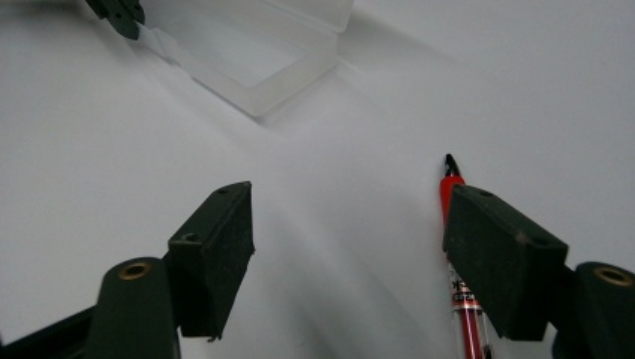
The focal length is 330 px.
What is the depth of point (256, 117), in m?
0.189
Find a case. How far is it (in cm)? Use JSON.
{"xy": [255, 47], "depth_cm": 23.1}
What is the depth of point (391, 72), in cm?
20.5
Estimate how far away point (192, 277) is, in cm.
6.7
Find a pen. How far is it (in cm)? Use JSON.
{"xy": [472, 344], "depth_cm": 10.9}
